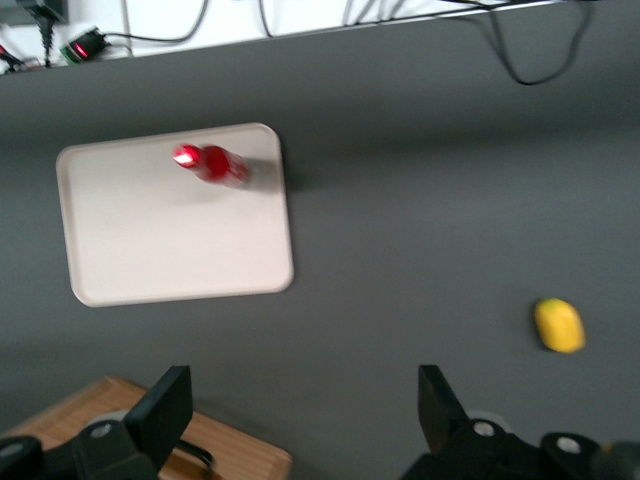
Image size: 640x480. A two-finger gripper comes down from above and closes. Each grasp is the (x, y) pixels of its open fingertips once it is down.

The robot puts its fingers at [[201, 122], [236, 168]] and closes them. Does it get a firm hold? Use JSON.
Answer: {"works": false, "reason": "misses"}

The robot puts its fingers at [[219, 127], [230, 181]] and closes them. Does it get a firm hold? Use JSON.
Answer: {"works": false, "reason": "misses"}

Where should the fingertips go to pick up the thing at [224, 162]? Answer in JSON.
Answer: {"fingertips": [[196, 183], [210, 143]]}

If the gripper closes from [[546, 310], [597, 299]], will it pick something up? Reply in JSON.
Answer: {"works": false, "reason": "finger_hits_object"}

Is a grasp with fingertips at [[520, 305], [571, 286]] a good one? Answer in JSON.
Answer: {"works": false, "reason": "slips"}

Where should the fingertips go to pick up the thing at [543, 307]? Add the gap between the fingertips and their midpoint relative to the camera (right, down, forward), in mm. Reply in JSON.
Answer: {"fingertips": [[550, 350], [562, 296]], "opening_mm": 85, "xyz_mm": [346, 125, 571]}

